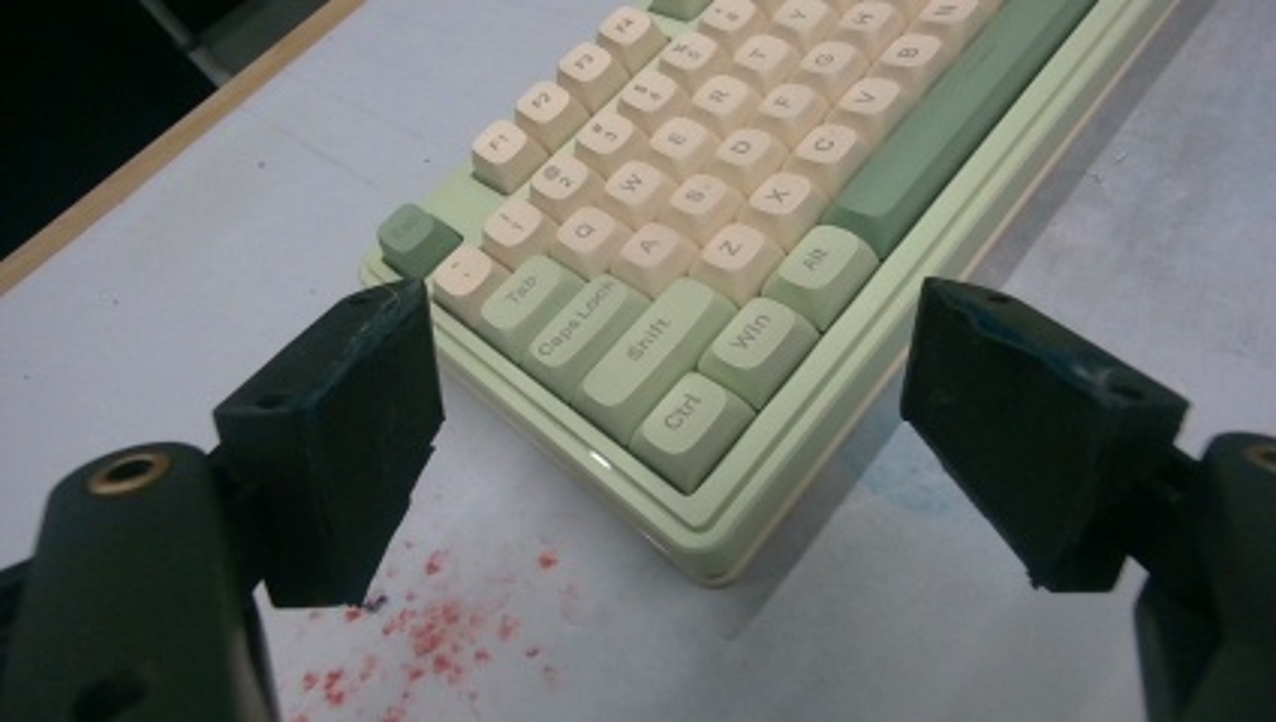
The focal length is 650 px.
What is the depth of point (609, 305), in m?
0.156
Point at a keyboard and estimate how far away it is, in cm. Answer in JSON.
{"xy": [762, 157], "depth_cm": 16.7}
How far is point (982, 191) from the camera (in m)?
0.153
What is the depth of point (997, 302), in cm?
9.6
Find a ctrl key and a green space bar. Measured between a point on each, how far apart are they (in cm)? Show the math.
Ctrl key: at (696, 422), depth ≈ 13.4 cm
Green space bar: at (889, 194), depth ≈ 15.0 cm
Difference in the image plane ≈ 6.9 cm
Depth difference = 15.0 - 13.4 = 1.6 cm
Straight-line distance = √(difference in the image plane² + depth difference²) = √(6.9² + 1.6²) = 7.1 cm
